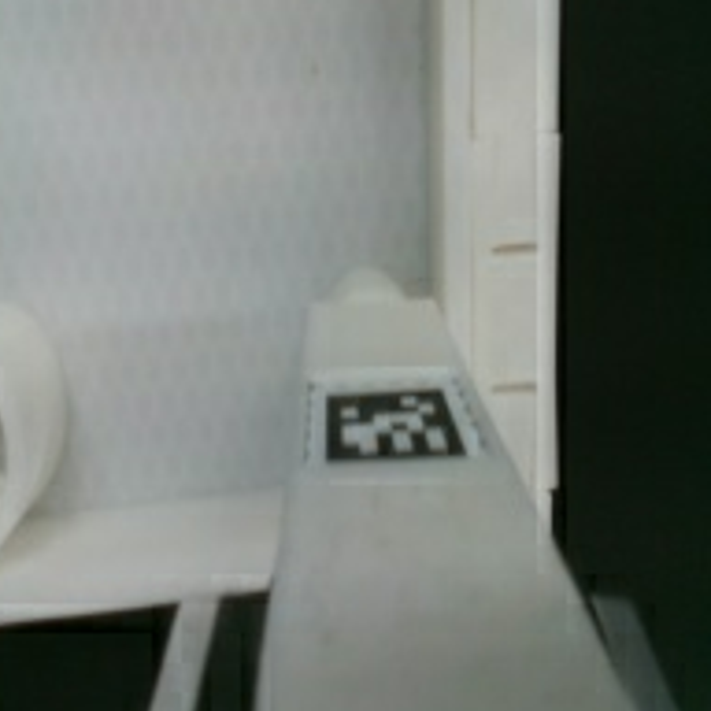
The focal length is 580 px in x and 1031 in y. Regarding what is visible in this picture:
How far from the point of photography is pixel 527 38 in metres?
0.137

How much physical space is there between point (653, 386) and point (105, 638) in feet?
0.569

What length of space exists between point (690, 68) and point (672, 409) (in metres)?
0.057

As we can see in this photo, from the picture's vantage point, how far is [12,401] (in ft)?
0.493

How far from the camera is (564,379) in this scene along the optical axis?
17.7 cm

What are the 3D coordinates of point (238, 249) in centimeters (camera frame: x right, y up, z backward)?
(-3.3, 1.7, -16.7)

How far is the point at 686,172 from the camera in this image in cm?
17.1

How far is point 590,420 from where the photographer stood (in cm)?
17.9

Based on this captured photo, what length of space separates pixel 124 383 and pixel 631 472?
154mm

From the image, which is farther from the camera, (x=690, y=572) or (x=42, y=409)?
(x=690, y=572)

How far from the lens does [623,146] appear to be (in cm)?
16.9

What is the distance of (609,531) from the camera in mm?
184

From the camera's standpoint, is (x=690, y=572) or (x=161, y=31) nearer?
(x=161, y=31)

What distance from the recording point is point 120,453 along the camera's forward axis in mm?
174

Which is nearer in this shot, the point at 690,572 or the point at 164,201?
the point at 164,201

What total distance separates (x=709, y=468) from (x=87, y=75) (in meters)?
0.195

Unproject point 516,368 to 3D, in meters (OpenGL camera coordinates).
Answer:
(0.040, -0.002, -0.146)

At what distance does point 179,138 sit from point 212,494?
0.194 ft

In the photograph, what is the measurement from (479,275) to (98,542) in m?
0.113

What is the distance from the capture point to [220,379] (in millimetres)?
172

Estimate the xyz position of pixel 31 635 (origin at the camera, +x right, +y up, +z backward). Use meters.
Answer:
(-0.098, -0.048, -0.181)
